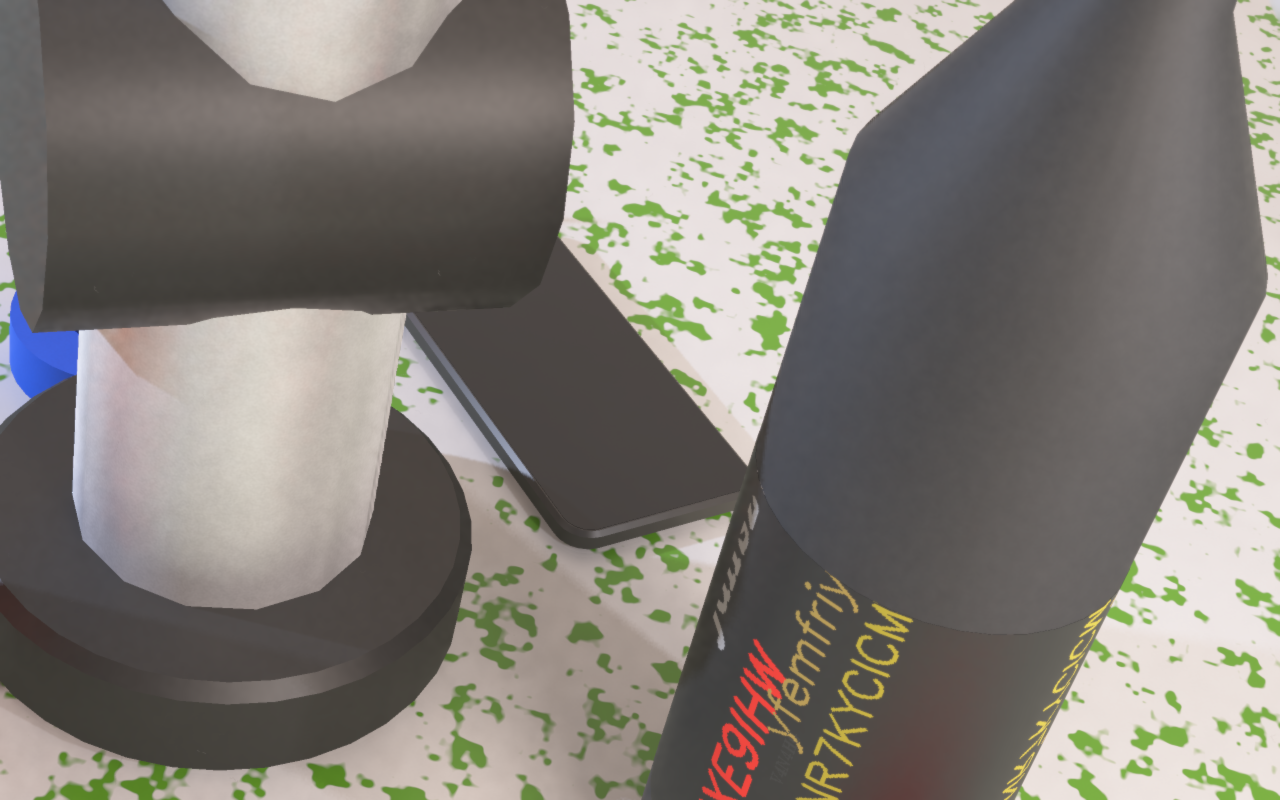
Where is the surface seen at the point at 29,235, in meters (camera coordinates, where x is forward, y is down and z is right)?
(0.478, -0.038, -0.140)

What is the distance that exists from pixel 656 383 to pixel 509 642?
13.0 cm

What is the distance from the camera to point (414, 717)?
0.59 metres

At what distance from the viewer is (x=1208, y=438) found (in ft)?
2.53

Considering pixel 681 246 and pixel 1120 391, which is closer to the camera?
pixel 1120 391

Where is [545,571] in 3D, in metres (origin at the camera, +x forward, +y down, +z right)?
(0.647, 0.053, -0.029)

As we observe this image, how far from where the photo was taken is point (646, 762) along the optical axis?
1.959 ft

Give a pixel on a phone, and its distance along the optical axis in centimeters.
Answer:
(582, 410), 69.6 centimeters

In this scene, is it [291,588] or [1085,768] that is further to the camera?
[1085,768]

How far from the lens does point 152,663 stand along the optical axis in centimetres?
54.3

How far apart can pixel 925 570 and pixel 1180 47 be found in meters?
0.12

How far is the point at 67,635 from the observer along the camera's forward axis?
54.4cm

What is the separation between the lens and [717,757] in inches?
19.46

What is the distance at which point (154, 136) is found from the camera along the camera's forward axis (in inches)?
17.49

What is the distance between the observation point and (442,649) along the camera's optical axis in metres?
0.60

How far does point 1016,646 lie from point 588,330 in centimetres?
31.2

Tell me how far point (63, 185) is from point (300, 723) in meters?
0.18
